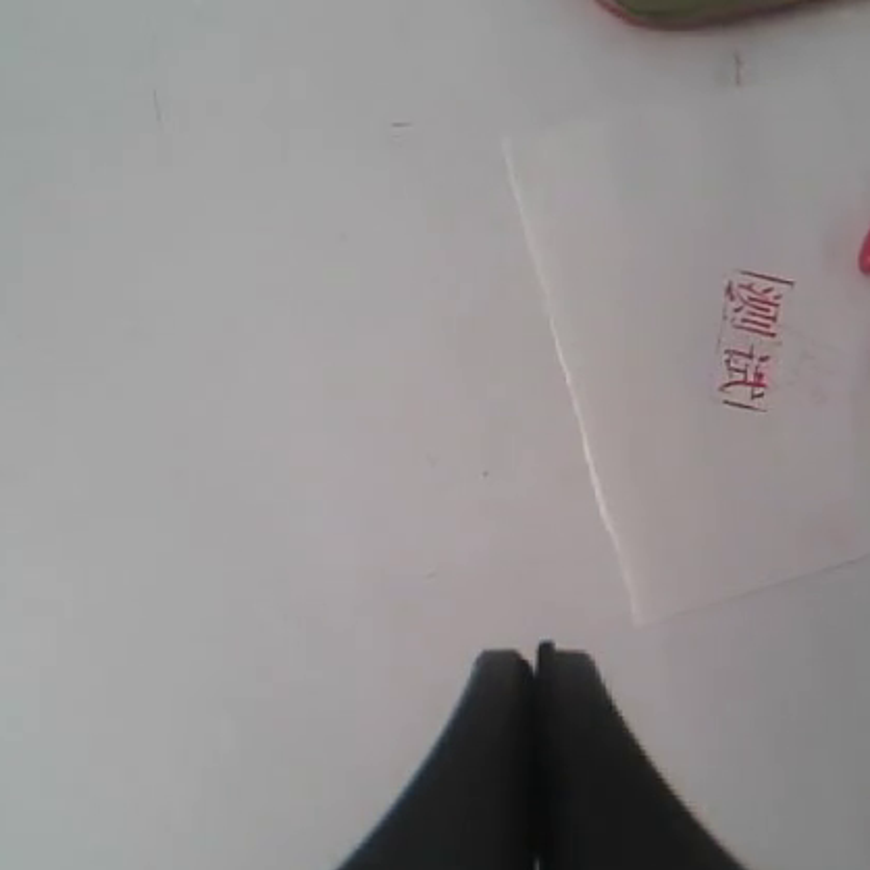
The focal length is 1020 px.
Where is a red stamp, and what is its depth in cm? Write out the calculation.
Location: (756, 296)
Endpoints: (733, 407), (762, 273)
Apparent size = sqrt((762 - 733)**2 + (407 - 273)**2) = 137 px
Physical size ~ 4.0 cm
Depth = focal length * physical size / apparent size = 1020 * 4.0 / 137 = 29.8 cm
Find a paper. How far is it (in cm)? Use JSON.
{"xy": [760, 431], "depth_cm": 28.9}
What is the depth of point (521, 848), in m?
0.084
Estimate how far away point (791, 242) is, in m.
0.298
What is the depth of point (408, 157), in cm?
28.2
